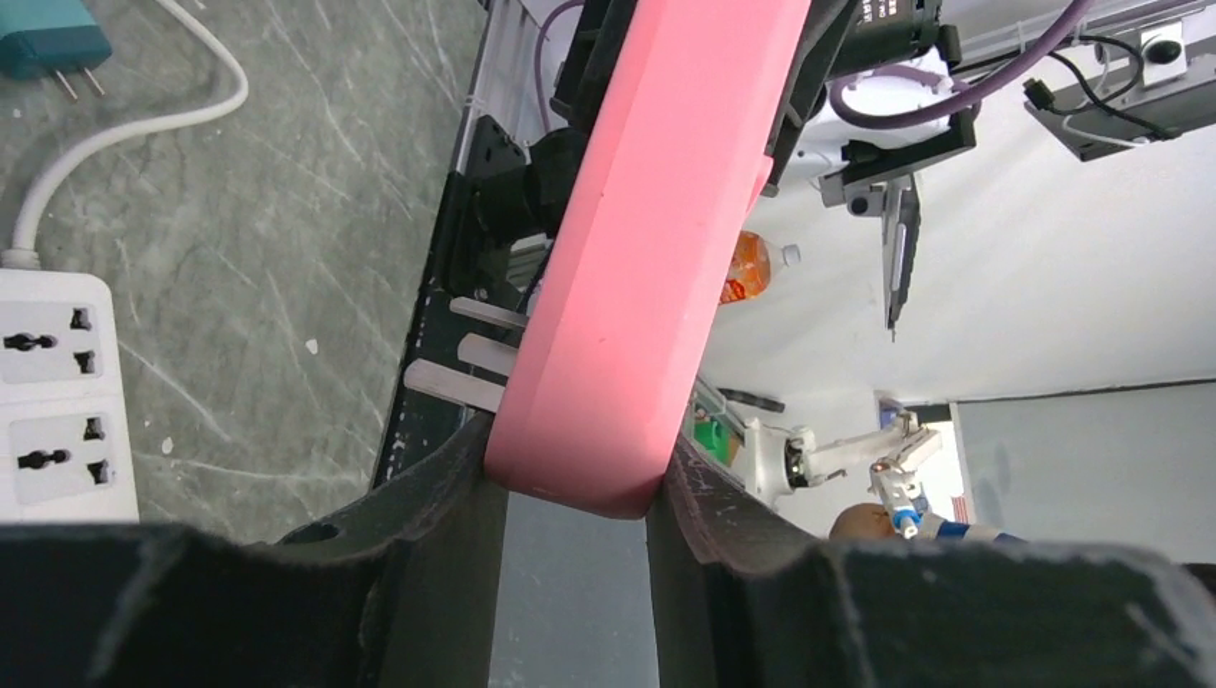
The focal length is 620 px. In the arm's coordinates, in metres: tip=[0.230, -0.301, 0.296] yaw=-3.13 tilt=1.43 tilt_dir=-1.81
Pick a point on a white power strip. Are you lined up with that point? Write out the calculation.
White power strip: at (65, 440)
Spot straight below the gripper: (99, 497)
Offset right in the picture ≈ -0.020 m
Offset up in the picture ≈ 0.021 m
Picture right, in the arm's axes = (cos(yaw), sin(yaw)) = (cos(-3.13), sin(-3.13)) = (-1.000, -0.012)
Picture up, in the arm's axes = (-sin(yaw), cos(yaw)) = (0.012, -1.000)
Move = offset right × picture right + offset up × picture up = -0.020 × (-1.000, -0.012) + 0.021 × (0.012, -1.000) = (0.020, -0.021) m
New position = tip + move = (0.230, -0.301) + (0.020, -0.021) = (0.250, -0.322) m
Distance to move = √(0.020² + (-0.021)²) = 0.029 m
Lined up (within 0.02 m)? 0.029 ≥ 0.02, so no
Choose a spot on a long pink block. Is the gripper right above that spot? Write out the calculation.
Long pink block: at (673, 172)
Spot straight below the gripper: (99, 497)
Offset right in the picture ≈ -0.038 m (as if seen from straight overhead; perspective puts the point's pixel right of the landing spot)
Offset up in the picture ≈ 0.031 m
Picture right, in the arm's axes = (cos(yaw), sin(yaw)) = (cos(-3.13), sin(-3.13)) = (-1.000, -0.012)
Picture up, in the arm's axes = (-sin(yaw), cos(yaw)) = (0.012, -1.000)
Move = offset right × picture right + offset up × picture up = -0.038 × (-1.000, -0.012) + 0.031 × (0.012, -1.000) = (0.038, -0.031) m
New position = tip + move = (0.230, -0.301) + (0.038, -0.031) = (0.268, -0.332) m
Distance to move = √(0.038² + (-0.031)²) = 0.049 m
Lined up (within 0.02 m)? 0.049 ≥ 0.02, so no
